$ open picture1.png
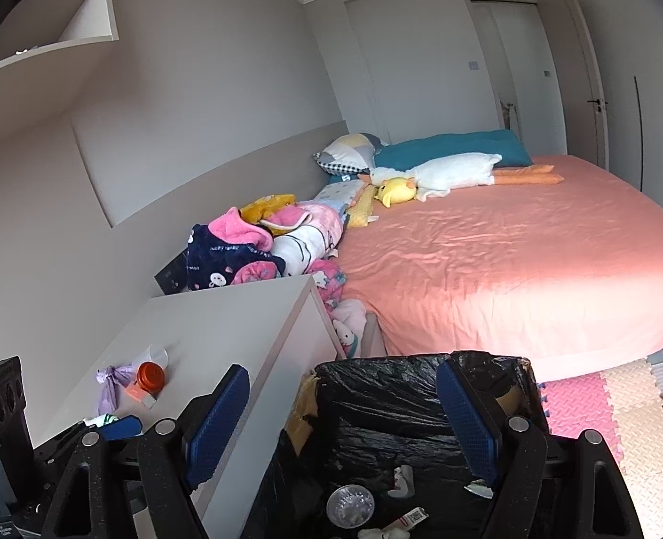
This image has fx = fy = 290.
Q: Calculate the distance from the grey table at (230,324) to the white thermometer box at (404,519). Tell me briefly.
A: About 41.5 cm apart.
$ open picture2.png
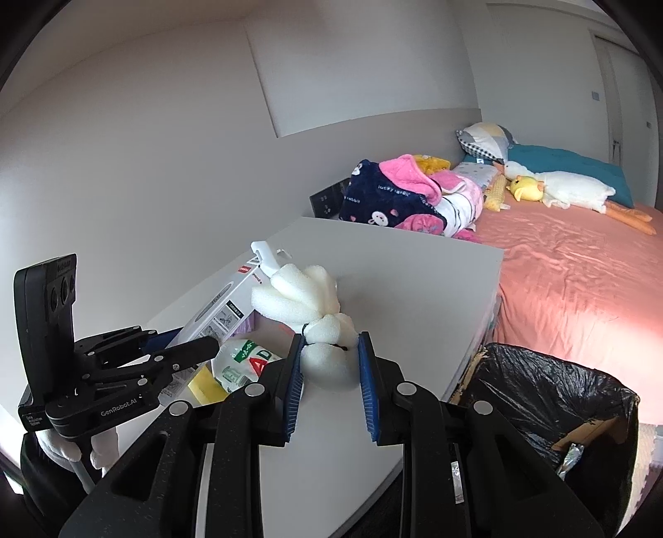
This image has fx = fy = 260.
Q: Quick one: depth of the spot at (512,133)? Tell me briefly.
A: It's about 181.9 cm away.
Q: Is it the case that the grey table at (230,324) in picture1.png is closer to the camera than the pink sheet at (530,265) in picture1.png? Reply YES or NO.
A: YES
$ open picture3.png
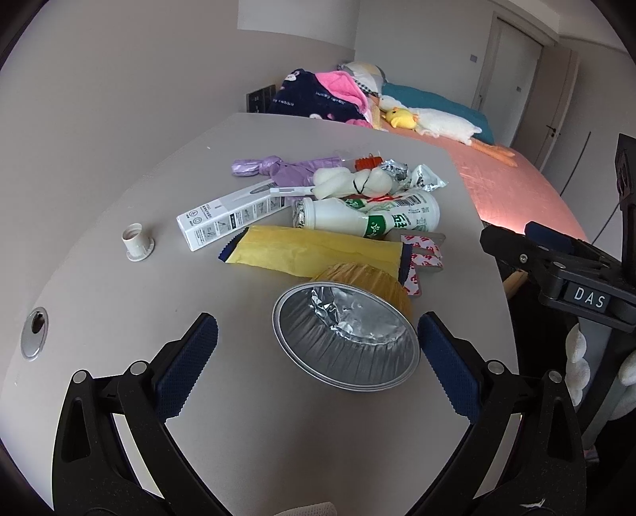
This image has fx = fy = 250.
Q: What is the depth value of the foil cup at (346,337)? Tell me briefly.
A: Maybe 16.2 cm.
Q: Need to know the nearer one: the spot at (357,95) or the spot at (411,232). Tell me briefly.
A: the spot at (411,232)
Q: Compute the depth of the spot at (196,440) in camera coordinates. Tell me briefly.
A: 10.4 cm from the camera.
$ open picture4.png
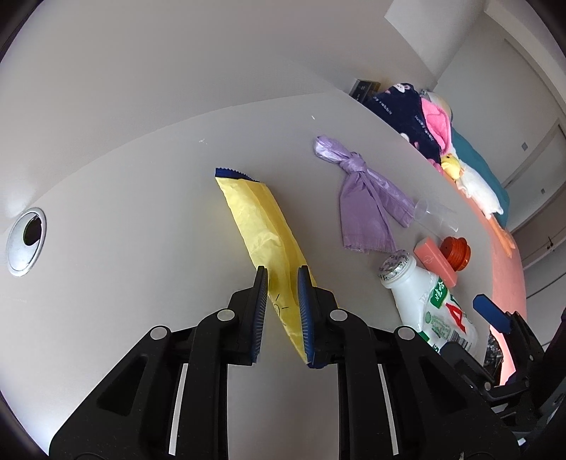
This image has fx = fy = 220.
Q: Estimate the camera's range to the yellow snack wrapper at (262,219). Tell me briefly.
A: That's 13.2 cm.
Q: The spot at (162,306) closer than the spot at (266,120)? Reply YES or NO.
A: YES
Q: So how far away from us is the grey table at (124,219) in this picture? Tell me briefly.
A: Depth: 13.1 cm.
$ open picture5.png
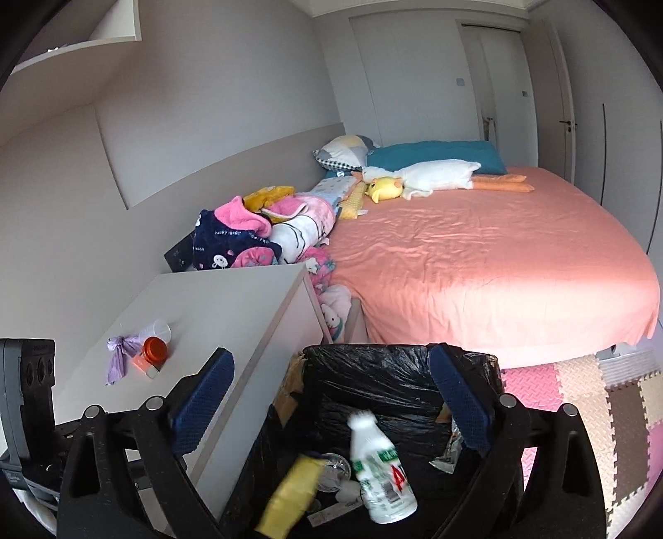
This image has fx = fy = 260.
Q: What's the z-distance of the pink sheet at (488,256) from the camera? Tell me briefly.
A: Looks like 79.3 cm.
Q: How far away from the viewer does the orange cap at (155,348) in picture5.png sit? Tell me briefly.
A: About 31.2 cm.
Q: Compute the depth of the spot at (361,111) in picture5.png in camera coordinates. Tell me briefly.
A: About 235.5 cm from the camera.
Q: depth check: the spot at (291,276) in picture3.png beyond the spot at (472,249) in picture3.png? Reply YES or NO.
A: NO
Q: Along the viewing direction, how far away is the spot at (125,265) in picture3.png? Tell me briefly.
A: I'd say 18.5 cm.
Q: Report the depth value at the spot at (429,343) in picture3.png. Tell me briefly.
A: The spot at (429,343) in picture3.png sits about 9.3 cm away.
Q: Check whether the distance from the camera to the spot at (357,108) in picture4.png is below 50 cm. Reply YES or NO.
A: YES
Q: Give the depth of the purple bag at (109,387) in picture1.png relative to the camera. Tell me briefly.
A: The depth is 35.5 cm.
